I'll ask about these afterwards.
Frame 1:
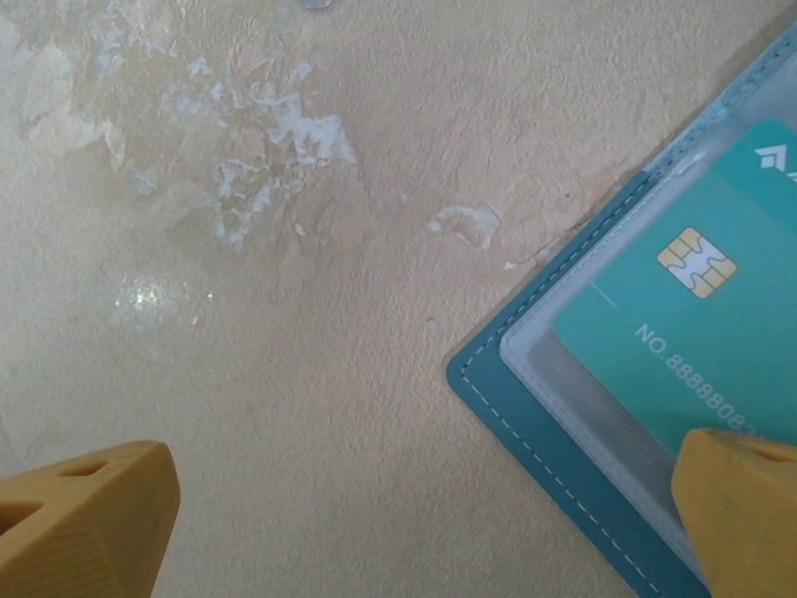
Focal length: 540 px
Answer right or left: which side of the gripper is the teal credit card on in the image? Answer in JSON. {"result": "right"}
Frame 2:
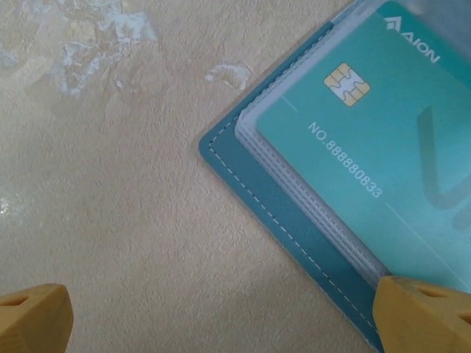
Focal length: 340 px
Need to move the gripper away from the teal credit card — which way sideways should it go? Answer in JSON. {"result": "left"}
